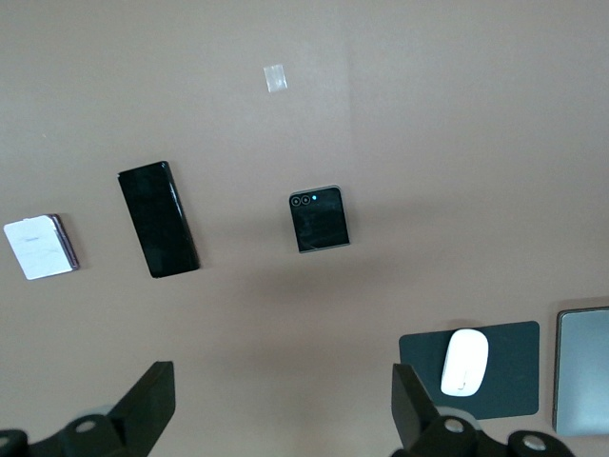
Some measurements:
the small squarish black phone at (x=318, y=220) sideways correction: right by 2.4 centimetres
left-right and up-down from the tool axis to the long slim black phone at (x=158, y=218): left by 19.7 centimetres, then up by 5.1 centimetres
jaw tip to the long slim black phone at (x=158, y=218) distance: 40.6 centimetres
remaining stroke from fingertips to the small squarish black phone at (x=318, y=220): 34.5 centimetres
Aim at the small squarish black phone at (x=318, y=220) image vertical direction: up
